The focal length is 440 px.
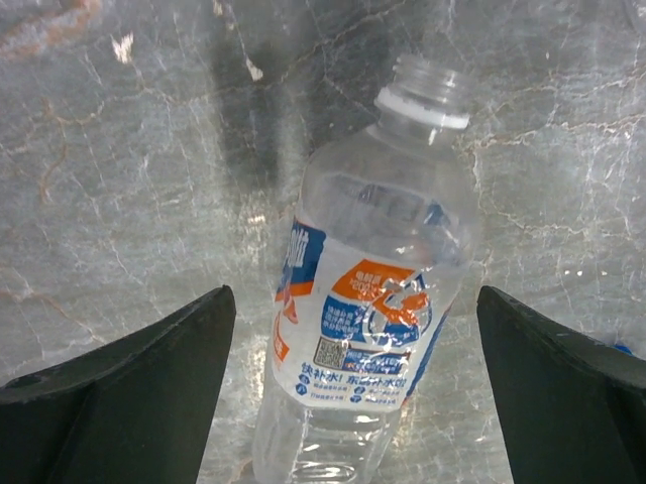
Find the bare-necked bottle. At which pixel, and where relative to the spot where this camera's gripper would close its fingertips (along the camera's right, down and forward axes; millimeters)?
(371, 292), offset (4, -3, -11)

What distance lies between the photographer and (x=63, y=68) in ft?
0.555

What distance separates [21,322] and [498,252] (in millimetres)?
236

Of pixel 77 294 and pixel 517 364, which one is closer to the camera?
pixel 517 364

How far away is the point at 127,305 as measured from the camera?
0.723 feet

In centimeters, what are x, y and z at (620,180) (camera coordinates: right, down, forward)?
(13.8, -2.8, 19.0)

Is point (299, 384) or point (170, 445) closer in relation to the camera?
point (170, 445)

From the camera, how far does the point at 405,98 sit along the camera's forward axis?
0.429ft

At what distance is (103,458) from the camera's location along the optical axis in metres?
0.075

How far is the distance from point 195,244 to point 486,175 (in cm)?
13.5

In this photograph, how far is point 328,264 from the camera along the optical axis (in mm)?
138

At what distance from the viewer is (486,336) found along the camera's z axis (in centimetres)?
13.5

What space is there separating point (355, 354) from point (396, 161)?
0.067m

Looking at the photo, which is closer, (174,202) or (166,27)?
(166,27)

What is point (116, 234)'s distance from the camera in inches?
7.96

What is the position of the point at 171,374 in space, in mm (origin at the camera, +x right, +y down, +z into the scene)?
(-34, 30, 101)

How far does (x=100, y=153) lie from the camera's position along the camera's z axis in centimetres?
18.5

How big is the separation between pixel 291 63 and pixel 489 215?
11.0 cm
